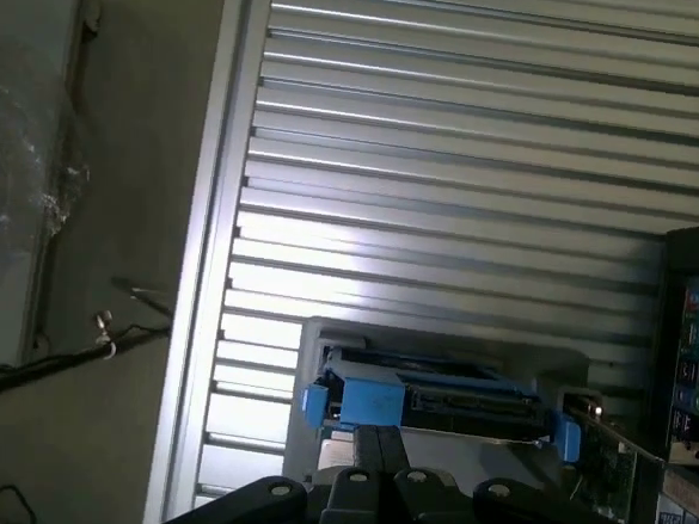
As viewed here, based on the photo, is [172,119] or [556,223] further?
[172,119]

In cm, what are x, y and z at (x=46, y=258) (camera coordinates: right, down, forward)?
(-73.9, -0.9, 111.9)

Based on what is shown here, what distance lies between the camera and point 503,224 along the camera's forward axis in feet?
1.185

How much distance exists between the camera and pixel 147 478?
116.7cm

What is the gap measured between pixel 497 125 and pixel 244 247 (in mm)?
218

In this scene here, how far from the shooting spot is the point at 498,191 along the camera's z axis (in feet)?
1.189

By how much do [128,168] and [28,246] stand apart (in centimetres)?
30.4

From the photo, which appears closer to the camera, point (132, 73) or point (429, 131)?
point (429, 131)

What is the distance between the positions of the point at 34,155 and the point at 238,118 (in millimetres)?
947

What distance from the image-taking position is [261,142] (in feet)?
1.201

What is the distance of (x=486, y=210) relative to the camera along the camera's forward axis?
362 millimetres

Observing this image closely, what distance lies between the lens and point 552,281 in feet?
1.178

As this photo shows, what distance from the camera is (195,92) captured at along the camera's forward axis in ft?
3.999

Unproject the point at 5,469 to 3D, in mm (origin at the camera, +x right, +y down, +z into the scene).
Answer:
(-883, 534, 1179)

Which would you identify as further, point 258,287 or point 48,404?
point 48,404

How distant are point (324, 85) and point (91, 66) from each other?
1160mm

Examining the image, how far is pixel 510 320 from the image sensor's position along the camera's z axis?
0.358 meters

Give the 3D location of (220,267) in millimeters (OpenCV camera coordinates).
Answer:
(-100, 5, 361)

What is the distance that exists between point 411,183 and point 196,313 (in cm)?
19.5

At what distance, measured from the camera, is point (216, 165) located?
36.7 cm

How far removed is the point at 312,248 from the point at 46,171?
39.22 inches
